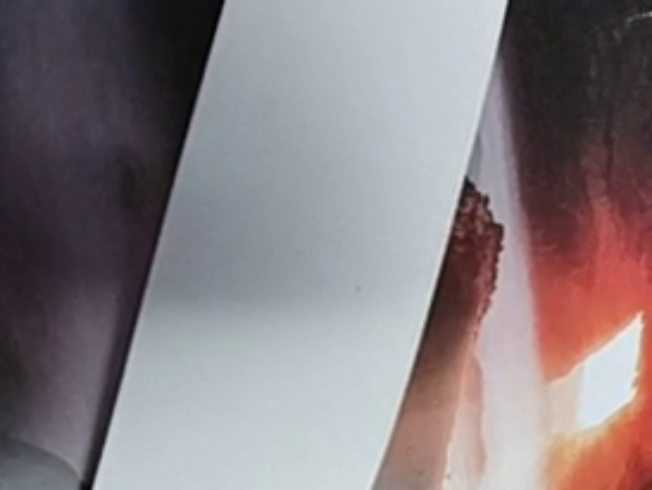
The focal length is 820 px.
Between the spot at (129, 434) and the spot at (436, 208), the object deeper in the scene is the spot at (436, 208).
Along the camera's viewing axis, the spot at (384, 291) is 135mm out.
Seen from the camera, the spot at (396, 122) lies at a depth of 129mm.
